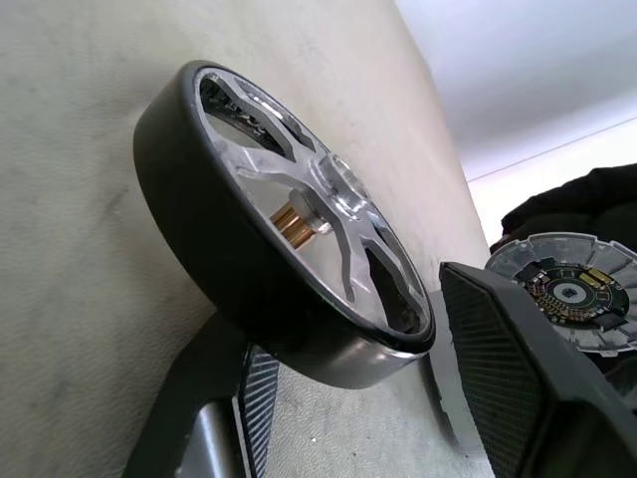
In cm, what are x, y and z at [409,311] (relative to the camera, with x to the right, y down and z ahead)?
(2.5, 2.0, 11.1)

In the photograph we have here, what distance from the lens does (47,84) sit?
0.07 m

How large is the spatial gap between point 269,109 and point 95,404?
86 mm

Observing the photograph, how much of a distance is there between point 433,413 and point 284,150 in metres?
0.13

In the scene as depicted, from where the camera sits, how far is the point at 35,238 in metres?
0.06

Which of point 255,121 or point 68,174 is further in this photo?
point 255,121

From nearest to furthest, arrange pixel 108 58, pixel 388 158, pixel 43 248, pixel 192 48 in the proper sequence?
pixel 43 248 → pixel 108 58 → pixel 192 48 → pixel 388 158

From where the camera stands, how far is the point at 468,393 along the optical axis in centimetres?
9.4

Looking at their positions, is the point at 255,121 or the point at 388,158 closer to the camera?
the point at 255,121

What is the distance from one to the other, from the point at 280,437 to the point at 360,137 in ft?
0.58

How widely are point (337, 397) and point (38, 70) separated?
0.10 m

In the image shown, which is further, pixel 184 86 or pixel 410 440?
pixel 410 440

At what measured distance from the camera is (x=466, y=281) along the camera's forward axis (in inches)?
3.51

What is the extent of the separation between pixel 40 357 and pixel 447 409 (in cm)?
15.7

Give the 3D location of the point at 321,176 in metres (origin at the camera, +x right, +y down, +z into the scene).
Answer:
(0.000, -0.018, 0.109)

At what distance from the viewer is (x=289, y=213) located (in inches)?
4.05

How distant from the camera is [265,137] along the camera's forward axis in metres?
0.12

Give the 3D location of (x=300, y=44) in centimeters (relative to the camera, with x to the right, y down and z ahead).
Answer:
(-1.0, -9.6, 19.0)

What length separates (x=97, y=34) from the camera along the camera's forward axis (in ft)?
0.27

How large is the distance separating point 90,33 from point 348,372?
0.291ft

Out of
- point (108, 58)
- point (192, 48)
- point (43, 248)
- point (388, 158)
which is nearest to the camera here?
point (43, 248)

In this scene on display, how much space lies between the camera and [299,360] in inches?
2.65

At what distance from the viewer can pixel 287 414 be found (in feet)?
0.29
